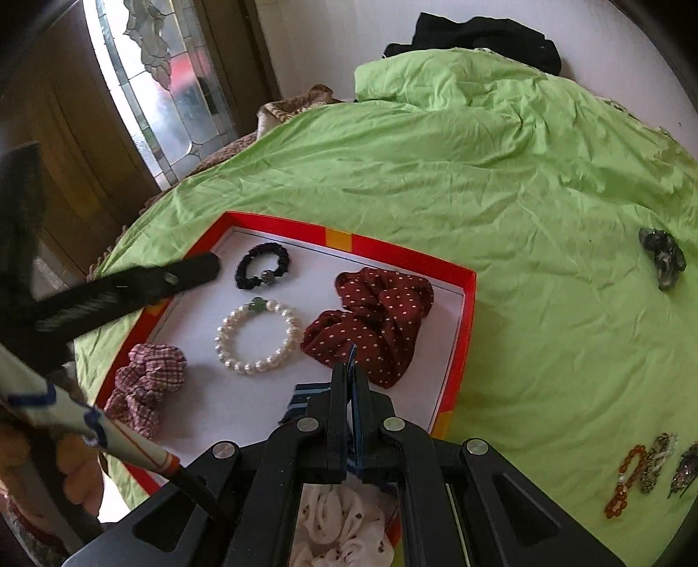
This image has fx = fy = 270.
1. How far back from the lens is pixel [451, 280] in m? Reply in plain English.
Estimated at 0.212 metres.
2. Length of the straight line joining pixel [492, 207] and pixel [242, 325] in m? Reply in plain English.
0.303 metres
3. What is the distance between the camera and pixel [380, 493] in m? Reply in plain English.
I'd say 0.137 metres.
4. is pixel [492, 207] behind pixel [150, 485] depth-wise
(Y/N)
Y.
